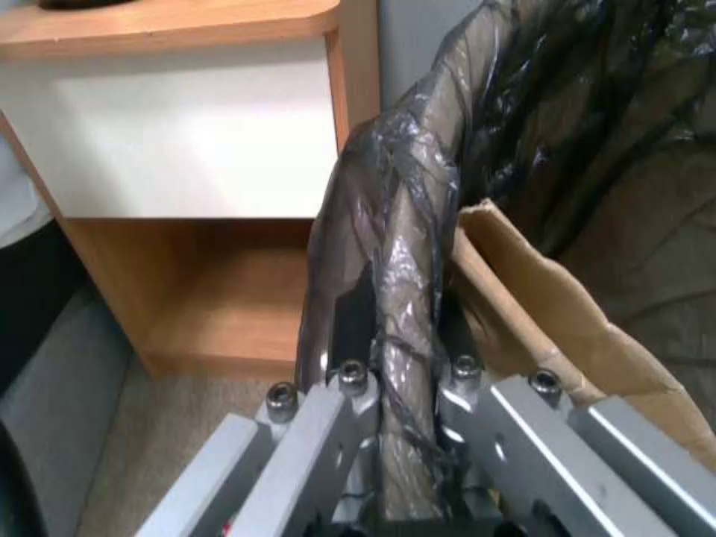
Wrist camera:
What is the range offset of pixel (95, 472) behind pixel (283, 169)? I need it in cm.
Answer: 18.3 cm.
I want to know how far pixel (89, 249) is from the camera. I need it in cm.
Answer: 50.4 cm.
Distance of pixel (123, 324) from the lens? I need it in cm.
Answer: 57.8 cm.
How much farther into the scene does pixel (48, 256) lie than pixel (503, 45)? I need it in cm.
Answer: 31.5 cm.
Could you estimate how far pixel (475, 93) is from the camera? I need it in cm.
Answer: 15.3 cm.
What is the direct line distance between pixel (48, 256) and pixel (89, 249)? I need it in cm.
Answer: 4.5 cm.
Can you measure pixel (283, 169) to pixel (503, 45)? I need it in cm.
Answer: 25.5 cm.
